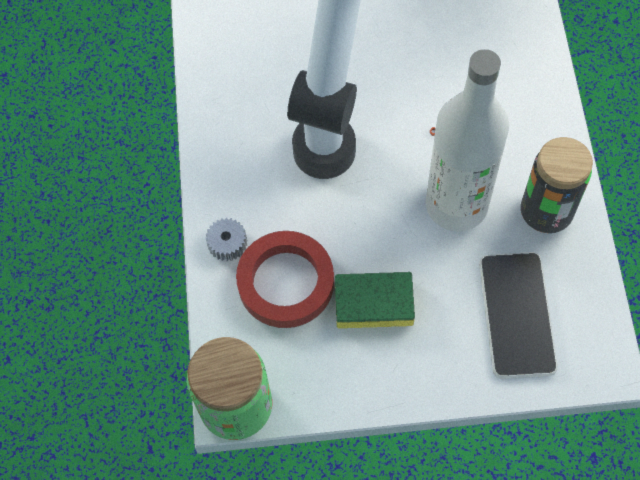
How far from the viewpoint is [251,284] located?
125.5 cm

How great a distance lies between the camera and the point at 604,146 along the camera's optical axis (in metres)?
2.388

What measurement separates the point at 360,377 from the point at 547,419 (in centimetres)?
101.2

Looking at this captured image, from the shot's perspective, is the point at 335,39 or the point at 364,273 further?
the point at 364,273

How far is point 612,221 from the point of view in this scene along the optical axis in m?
2.313

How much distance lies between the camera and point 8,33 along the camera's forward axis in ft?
8.371

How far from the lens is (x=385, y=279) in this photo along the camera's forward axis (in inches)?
49.24

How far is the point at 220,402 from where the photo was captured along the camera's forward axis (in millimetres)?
1097

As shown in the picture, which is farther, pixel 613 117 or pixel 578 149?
pixel 613 117

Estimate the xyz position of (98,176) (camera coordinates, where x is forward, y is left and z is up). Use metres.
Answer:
(2.389, 0.483, 0.139)

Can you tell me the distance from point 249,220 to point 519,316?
33.8cm

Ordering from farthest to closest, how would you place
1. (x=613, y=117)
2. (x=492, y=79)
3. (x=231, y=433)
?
(x=613, y=117), (x=231, y=433), (x=492, y=79)

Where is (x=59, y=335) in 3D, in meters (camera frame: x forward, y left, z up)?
(2.238, 0.532, -0.195)

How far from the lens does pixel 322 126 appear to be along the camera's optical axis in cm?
123.2

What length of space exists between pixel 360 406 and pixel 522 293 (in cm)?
22.9

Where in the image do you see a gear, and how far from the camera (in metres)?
[223,233], 1.291 metres

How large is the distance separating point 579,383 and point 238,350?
39.0cm

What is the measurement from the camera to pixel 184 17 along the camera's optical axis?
4.727 ft

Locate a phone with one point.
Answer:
(517,316)
